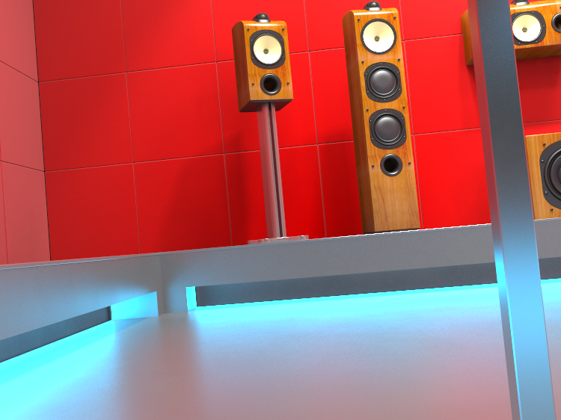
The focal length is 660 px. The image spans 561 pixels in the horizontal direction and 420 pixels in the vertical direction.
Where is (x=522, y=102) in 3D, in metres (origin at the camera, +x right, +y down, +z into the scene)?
(1.24, -0.55, 3.46)

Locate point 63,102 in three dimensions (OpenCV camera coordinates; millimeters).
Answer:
(-1191, -591, 3600)

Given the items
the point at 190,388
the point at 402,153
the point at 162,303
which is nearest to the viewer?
the point at 190,388

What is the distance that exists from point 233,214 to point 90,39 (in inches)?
49.4

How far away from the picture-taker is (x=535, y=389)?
0.49m

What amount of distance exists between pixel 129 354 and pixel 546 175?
6.42 ft

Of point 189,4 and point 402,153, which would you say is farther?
point 189,4

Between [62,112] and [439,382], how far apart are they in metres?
3.01

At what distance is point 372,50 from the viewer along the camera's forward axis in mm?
2957

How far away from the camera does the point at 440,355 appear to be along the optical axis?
4.34ft

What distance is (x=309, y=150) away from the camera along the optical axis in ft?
11.5

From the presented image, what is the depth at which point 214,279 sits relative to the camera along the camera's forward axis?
2.72m

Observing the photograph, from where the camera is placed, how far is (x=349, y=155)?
3.50 metres

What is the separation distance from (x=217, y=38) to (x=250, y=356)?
2.45 meters

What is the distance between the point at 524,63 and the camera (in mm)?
3467

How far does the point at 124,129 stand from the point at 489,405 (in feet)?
9.72

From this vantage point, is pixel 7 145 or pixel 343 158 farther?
pixel 343 158

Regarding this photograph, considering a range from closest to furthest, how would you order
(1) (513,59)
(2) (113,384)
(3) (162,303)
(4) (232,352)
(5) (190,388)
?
(1) (513,59) < (5) (190,388) < (2) (113,384) < (4) (232,352) < (3) (162,303)

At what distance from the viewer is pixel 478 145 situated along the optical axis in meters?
3.46

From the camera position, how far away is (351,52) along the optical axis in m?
3.06

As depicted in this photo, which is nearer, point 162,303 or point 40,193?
point 162,303

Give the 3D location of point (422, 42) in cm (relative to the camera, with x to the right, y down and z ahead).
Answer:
(74, -88, 350)

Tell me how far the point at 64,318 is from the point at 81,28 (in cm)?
239
